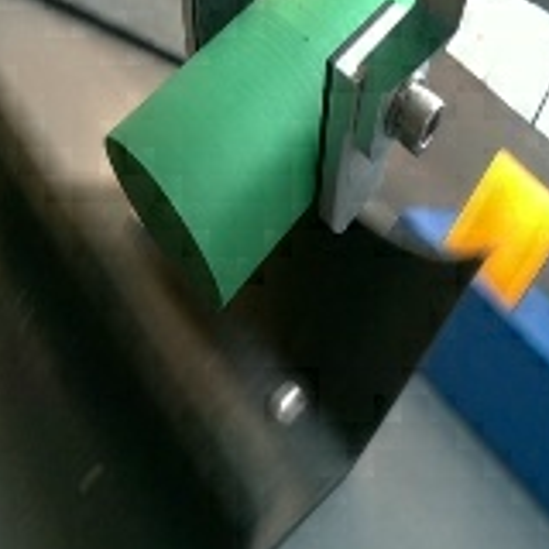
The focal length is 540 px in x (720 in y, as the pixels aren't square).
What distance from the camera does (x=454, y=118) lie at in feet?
1.950

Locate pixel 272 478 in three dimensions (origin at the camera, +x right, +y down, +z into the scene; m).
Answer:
(-0.001, 0.043, 0.153)

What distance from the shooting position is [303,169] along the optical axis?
0.127 metres

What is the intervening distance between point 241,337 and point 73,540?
3.54 inches

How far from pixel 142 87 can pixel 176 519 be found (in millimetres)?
262

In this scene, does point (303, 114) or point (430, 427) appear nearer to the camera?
point (303, 114)

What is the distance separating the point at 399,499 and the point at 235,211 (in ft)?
0.415

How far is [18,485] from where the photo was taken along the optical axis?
0.363 ft

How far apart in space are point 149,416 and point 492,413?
23.4 cm

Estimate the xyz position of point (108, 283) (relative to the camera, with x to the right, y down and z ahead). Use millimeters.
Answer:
(-34, 1, 108)

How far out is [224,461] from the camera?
96 mm

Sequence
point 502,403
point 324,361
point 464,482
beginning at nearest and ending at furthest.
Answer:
1. point 324,361
2. point 464,482
3. point 502,403

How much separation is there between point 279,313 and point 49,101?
5.27 inches

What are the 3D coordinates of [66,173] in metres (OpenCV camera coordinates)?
(-0.082, -0.030, 0.208)

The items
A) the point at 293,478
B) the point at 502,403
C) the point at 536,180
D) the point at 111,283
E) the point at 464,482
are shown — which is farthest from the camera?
the point at 536,180

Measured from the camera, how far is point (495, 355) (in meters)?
0.293

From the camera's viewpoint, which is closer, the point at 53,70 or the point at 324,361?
the point at 324,361

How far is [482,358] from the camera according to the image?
11.67 inches

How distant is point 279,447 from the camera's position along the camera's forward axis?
0.164 meters

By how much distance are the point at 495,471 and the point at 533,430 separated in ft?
0.087

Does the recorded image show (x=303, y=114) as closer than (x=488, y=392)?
Yes

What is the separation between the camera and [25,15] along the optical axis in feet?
0.976

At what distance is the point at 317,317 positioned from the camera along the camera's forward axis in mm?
193
